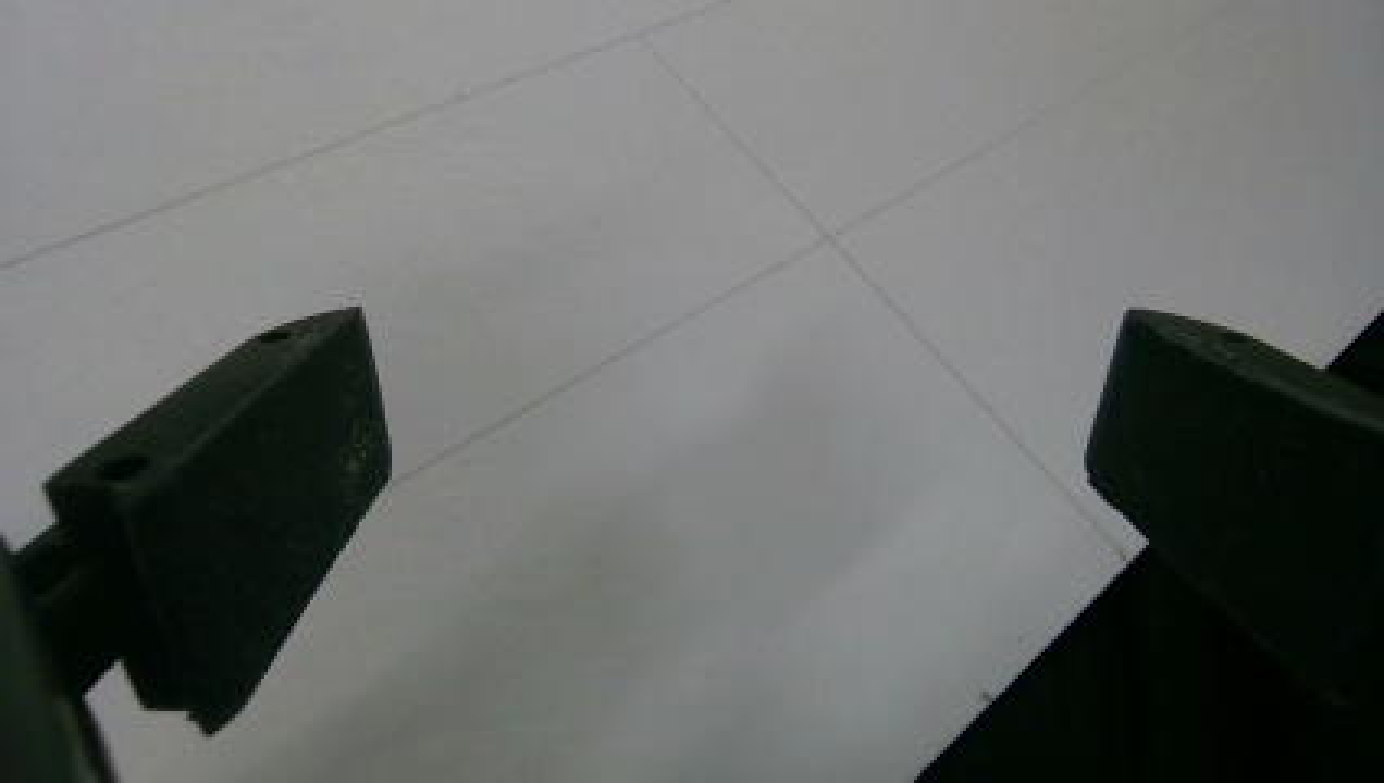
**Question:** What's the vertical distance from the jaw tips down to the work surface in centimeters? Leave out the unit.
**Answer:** 5.8

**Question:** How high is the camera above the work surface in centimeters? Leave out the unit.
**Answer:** 15.1

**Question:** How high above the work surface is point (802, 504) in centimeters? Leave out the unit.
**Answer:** 0.0

